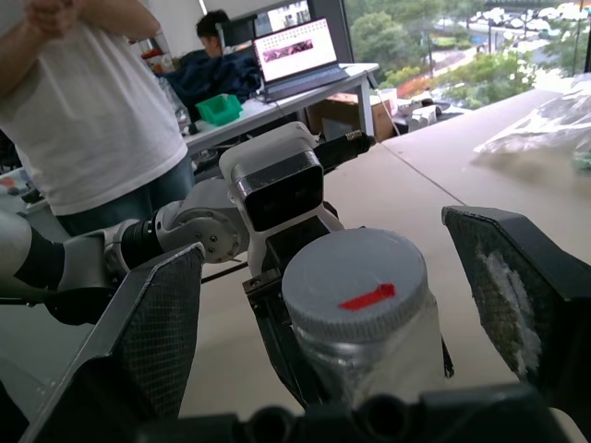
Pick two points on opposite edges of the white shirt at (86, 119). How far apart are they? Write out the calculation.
True size ≈ 36.6 cm
Edge pixels: (21, 160), (154, 77)
Apparent size = √((154 − 21)² + (160 − 77)²) = 157 px
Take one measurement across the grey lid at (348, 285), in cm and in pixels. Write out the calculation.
True size ≈ 3.9 cm
Edge pixels: (283, 285), (427, 285)
Apparent size = 427 − 283 = 144 px
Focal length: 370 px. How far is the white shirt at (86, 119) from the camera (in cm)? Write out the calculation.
Distance = focal length × true size / apparent size = 370 × 36.6 / 157 = 86.3 cm
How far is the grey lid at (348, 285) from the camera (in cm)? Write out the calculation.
Distance = focal length × true size / apparent size = 370 × 3.9 / 144 = 10.0 cm
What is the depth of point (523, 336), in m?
0.069
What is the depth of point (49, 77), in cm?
77.9
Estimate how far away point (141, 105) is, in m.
0.887
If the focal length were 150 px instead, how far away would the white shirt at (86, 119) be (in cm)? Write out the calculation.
Distance = focal length × true size / apparent size = 150 × 36.6 / 157 = 35.0 cm
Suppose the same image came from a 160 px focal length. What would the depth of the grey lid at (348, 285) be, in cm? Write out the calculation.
Distance = focal length × true size / apparent size = 160 × 3.9 / 144 = 4.3 cm
